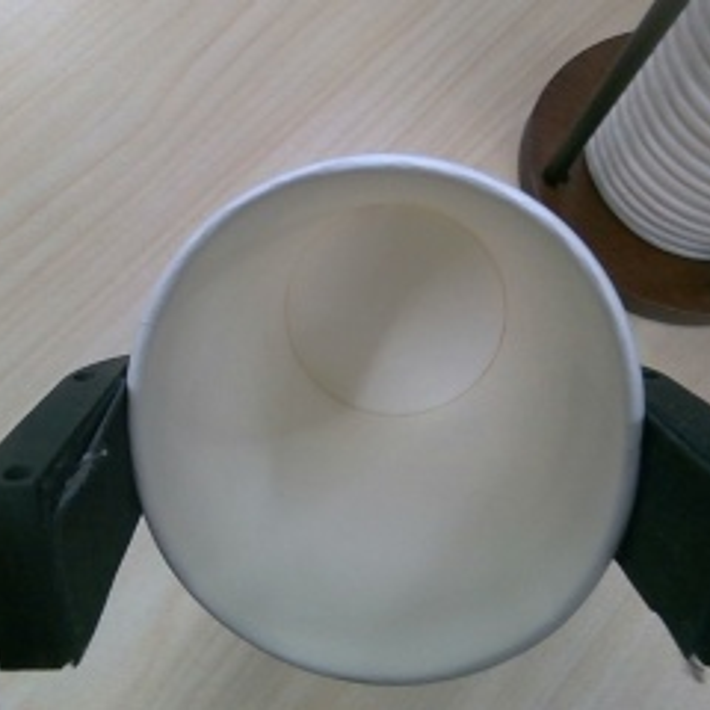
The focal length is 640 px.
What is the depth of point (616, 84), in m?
0.163
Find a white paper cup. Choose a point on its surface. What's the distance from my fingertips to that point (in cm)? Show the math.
Where the fingertips would meet: at (351, 397), depth ≈ 11.4 cm
White paper cup: at (386, 368), depth ≈ 12.2 cm
Forward = object depth - fingertip depth = 12.2 - 11.4 = 0.8 cm
Right of the fingertips ≈ 0.7 cm
Down from the fingertips ≈ -0.5 cm
Total distance = sqrt(forward^2 + right^2 + down^2) = sqrt(0.8^2 + 0.7^2 + (-0.5)^2) = 1.2 cm
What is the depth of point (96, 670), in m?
0.181
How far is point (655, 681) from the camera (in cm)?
18.0
